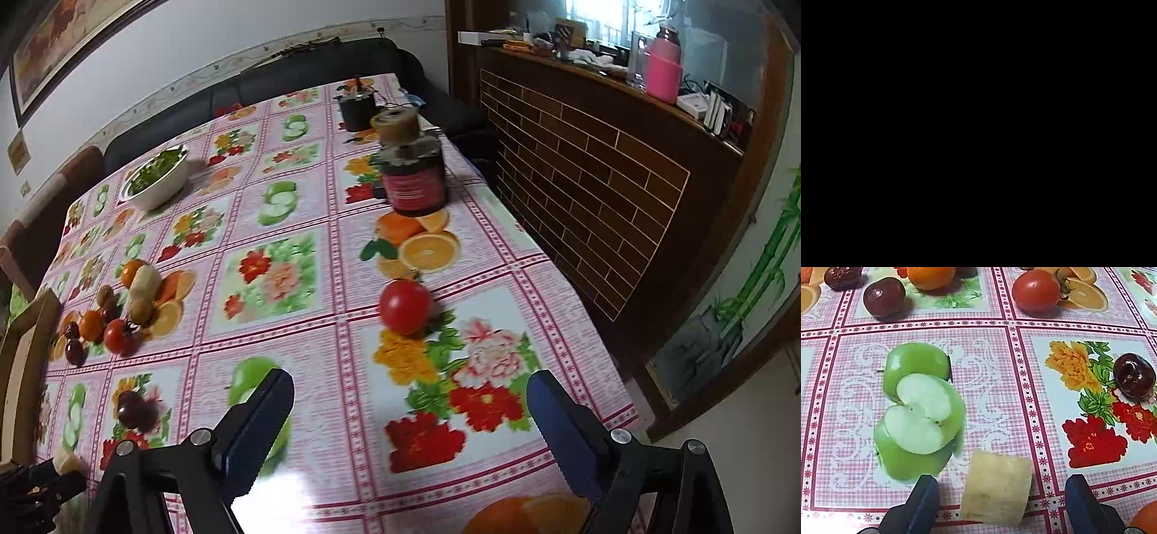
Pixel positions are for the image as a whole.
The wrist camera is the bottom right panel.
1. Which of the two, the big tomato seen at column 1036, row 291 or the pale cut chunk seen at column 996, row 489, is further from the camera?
The big tomato
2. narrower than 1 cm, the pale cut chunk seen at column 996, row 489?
No
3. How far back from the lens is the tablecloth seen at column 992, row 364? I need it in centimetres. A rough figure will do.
17 cm
